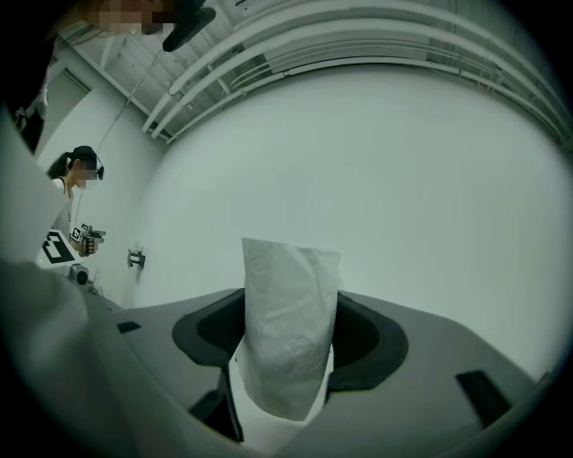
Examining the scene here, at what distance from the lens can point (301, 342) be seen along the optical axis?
0.063m

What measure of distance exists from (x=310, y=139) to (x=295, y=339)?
0.532 m

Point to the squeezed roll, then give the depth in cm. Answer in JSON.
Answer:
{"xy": [291, 326], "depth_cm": 6.5}

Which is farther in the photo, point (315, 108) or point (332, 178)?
point (315, 108)

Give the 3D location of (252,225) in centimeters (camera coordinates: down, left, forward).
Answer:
(-0.1, 10.5, 39.6)

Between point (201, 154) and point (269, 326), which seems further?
point (201, 154)

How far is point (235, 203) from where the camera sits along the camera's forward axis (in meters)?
0.451

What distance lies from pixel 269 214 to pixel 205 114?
4.795ft

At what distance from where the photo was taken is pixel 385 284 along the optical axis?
23.1 cm

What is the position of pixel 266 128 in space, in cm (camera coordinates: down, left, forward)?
(-46.4, 9.9, 55.6)

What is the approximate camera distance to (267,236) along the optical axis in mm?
367

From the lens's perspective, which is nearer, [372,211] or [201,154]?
[372,211]

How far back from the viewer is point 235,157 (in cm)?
55.7

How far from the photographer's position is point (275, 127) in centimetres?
53.2

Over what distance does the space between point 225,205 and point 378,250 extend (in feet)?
1.615

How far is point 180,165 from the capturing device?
85.3cm

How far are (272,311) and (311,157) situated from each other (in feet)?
1.427

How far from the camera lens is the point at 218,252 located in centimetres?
41.0
